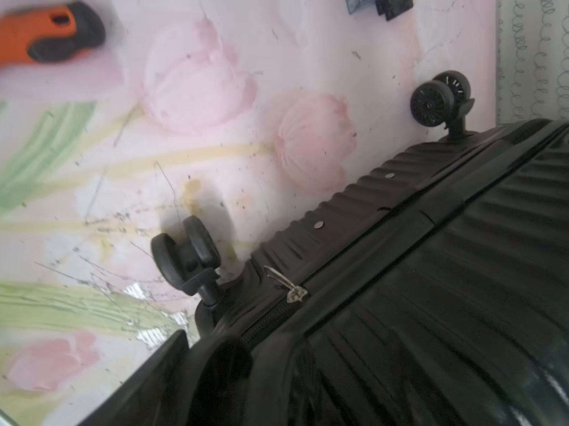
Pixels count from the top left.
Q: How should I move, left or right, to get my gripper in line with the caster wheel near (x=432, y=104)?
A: Confirmed: right.
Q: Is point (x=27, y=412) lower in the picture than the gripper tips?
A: Yes.
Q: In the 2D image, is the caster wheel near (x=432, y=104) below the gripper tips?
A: No.
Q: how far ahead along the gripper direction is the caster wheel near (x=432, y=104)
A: About 261 mm along the axis.
